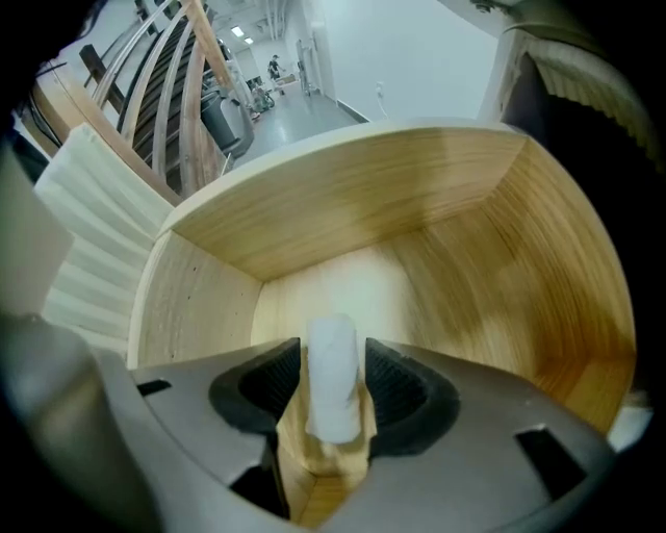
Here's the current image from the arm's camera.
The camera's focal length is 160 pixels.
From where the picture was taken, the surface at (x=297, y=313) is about 13 cm away.
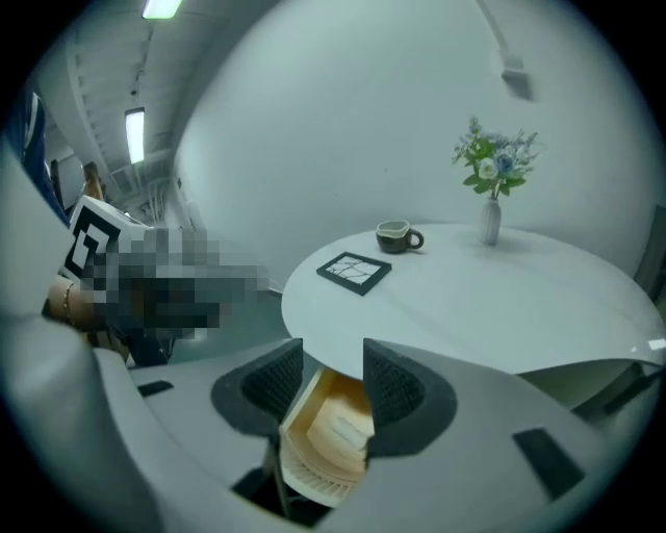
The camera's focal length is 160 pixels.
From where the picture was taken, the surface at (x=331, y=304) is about 30 cm away.
